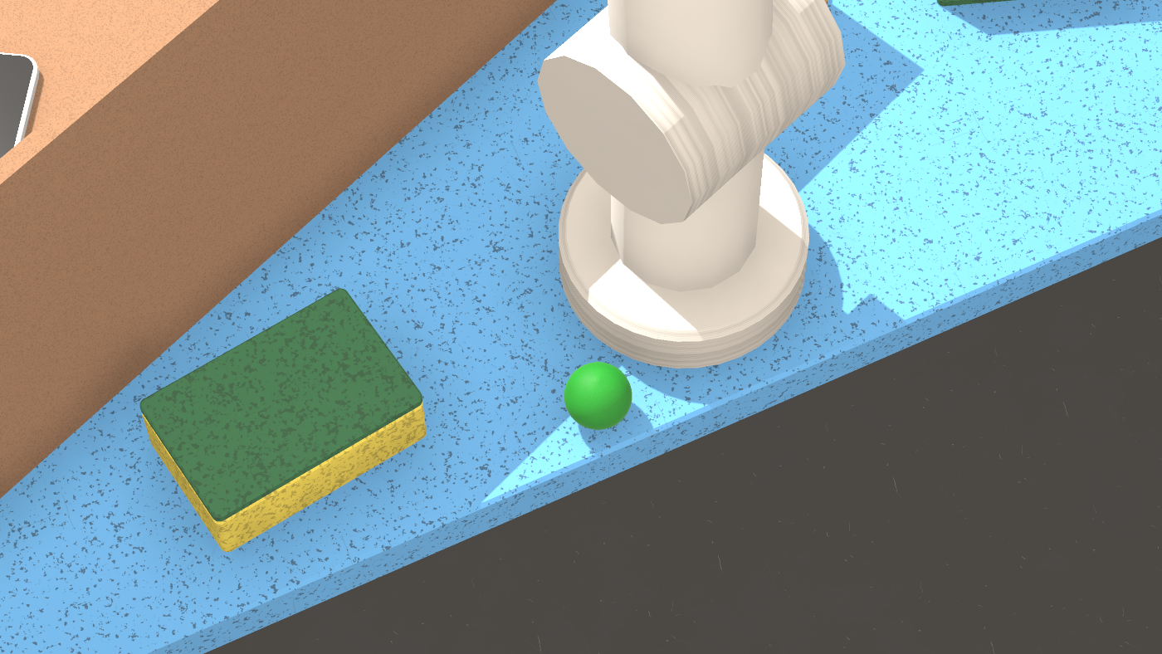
### With the sponge at (284,419) as zero, what's the depth of the spot at (988,492)?
3.5 ft

### Has the spot at (992,45) got more than 4 ft of space between it and the camera?
yep

### The spot at (685,539) is how far from the camera?
7.8 ft

